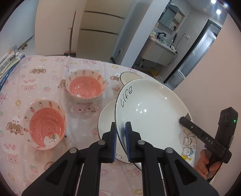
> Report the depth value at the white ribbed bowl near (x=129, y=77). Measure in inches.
About 13.5 inches
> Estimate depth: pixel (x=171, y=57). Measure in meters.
About 1.488 meters
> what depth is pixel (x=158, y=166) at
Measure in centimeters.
About 4.6 centimeters
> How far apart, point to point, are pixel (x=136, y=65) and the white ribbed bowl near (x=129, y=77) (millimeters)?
About 1763 millimeters
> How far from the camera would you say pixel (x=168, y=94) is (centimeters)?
About 19.9 centimeters
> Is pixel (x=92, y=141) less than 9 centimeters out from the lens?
No
